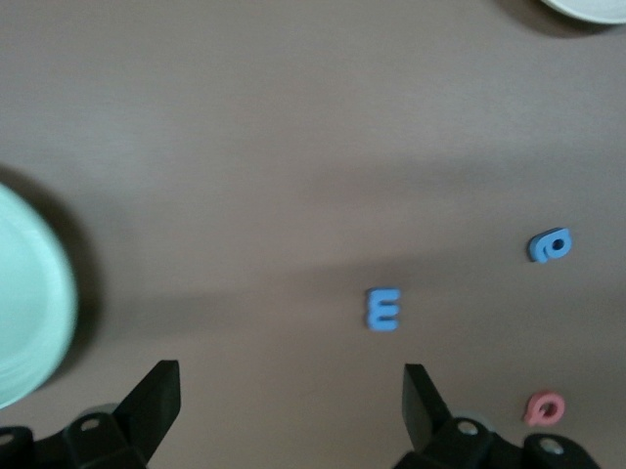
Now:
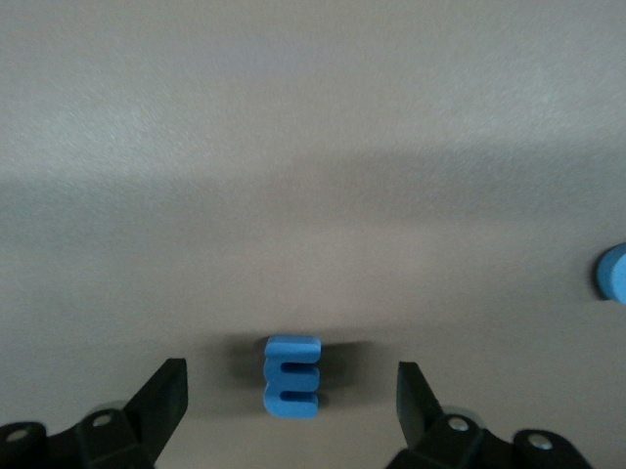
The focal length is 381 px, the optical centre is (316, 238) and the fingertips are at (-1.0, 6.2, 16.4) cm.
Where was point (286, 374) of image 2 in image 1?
[381, 307]
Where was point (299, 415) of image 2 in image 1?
[388, 328]
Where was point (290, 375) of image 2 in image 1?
[382, 307]
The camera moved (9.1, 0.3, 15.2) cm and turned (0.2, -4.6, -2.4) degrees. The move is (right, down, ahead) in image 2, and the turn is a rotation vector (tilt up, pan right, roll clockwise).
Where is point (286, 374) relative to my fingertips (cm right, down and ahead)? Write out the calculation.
Same point in image 1: (381, 307)
Lens distortion: small
Corrected for the turn = (381, 307) rotated by (-0.2, 4.6, 2.4) degrees = (410, 313)
Shift in x = 410 − 286 = 124 px
Pixels from centre = 410 − 316 = 94 px
Depth = (focal length × move right − pixels from centre × move ahead) / shift = (381 × 9.1 − 94 × 15.2) / 124 = (3467.1 − 1428.8) / 124 = 2038.3 / 124 = 16.4 cm
Right of the camera = (x − centre x) × depth / focal length = (286 − 316) × 16.4 / 381 = -1.3 cm
Down from the camera = (y − centre y) × depth / focal length = (374 − 238) × 16.4 / 381 = 5.9 cm
Offset = (right, down, depth) − fingertips = (-1.3, 5.9, 16.4) − (-1.0, 6.2, 16.4) = (-0.3, -0.3, 0.0) cm
Would closing now pinch that exact spot? yes
